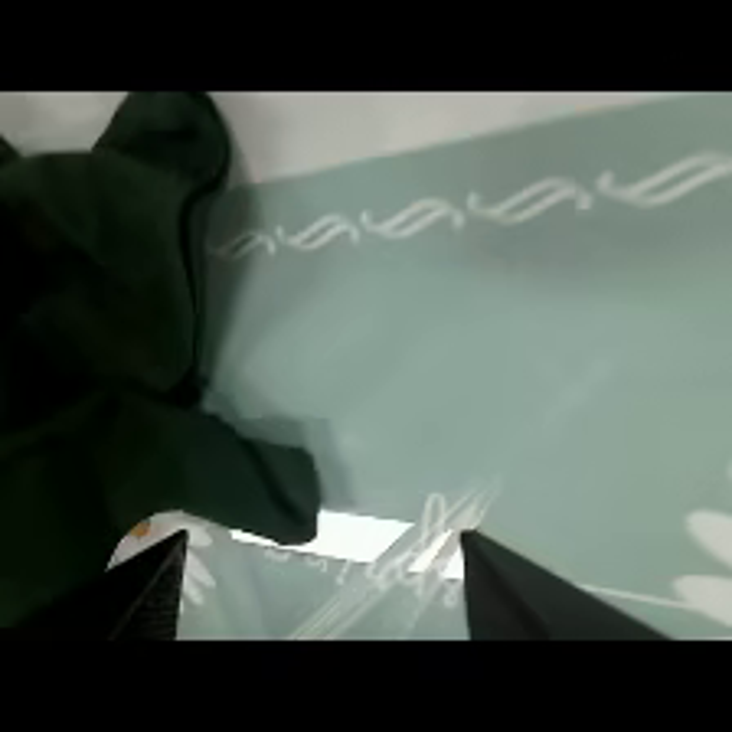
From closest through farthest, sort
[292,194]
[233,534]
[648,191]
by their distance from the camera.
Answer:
1. [648,191]
2. [292,194]
3. [233,534]

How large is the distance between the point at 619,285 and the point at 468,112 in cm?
5.7

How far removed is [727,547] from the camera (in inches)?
7.23

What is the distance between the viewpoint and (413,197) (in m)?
0.205

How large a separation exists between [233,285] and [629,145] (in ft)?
0.445

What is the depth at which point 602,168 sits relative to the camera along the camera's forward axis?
0.173 meters

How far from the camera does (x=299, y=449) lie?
269mm

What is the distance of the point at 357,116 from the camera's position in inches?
8.16

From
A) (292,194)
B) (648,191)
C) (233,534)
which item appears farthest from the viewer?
(233,534)

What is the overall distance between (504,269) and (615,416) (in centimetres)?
4.7

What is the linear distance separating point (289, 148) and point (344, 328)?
0.057m

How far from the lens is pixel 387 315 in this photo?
8.81 inches

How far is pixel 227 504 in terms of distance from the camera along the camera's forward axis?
0.291m

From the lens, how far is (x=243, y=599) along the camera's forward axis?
1.077 ft

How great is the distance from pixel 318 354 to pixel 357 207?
5.1 centimetres

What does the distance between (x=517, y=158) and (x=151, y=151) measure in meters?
0.135

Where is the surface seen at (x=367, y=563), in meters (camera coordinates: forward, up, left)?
(0.269, -0.056, -0.018)

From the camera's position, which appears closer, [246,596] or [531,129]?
[531,129]

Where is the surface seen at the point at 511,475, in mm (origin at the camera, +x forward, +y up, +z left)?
(216, -20, -56)

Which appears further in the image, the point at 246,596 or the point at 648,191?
the point at 246,596

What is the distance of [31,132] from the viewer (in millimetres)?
296

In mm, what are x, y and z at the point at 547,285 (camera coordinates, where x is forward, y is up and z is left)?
(190, 31, -58)

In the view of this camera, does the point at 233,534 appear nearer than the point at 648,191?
No
